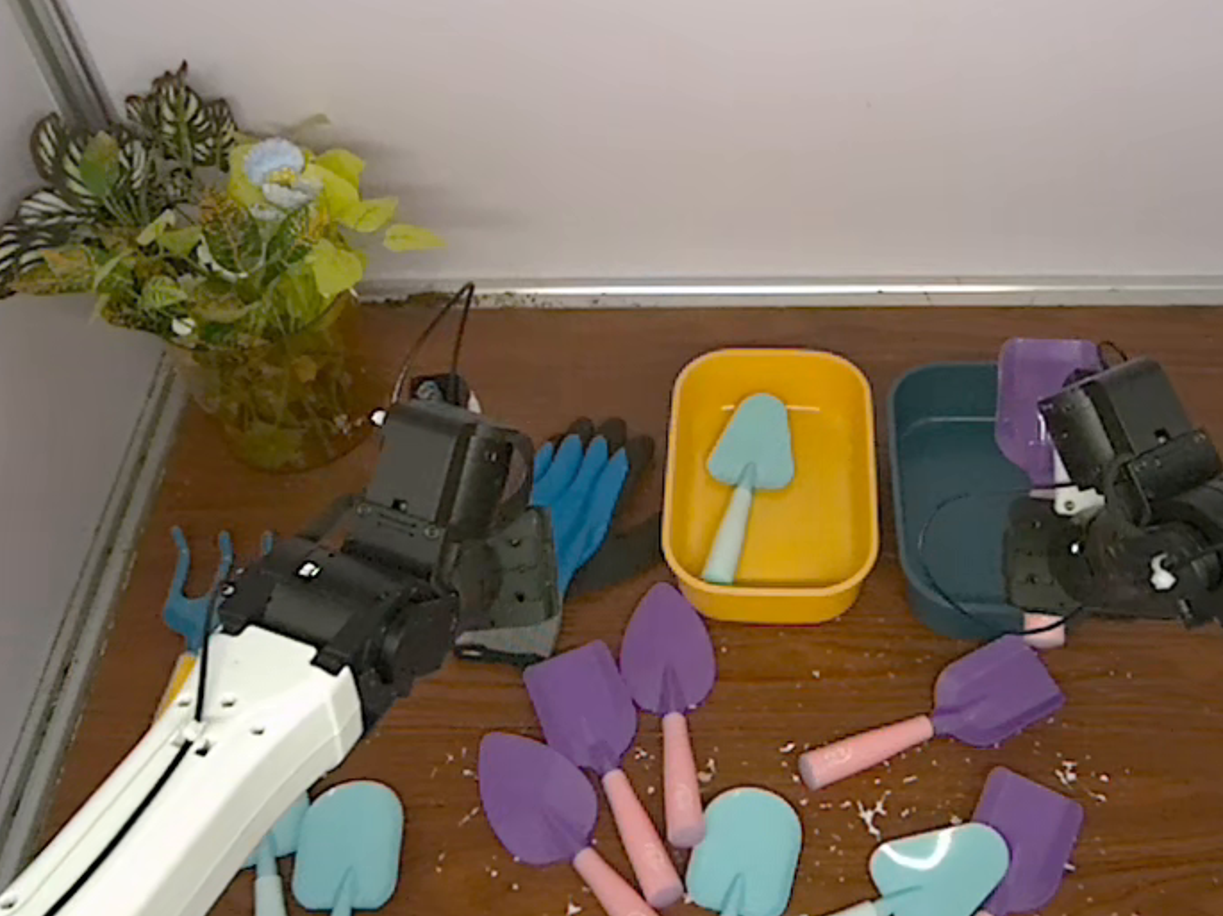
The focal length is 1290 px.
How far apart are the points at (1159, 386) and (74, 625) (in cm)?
88.5
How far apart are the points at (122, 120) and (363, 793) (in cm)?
59.1
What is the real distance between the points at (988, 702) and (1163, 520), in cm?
39.3
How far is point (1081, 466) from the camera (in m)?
0.67
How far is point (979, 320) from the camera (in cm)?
122.5
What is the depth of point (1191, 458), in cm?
64.3
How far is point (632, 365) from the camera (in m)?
1.10
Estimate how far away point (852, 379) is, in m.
1.08
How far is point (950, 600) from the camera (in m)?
0.95
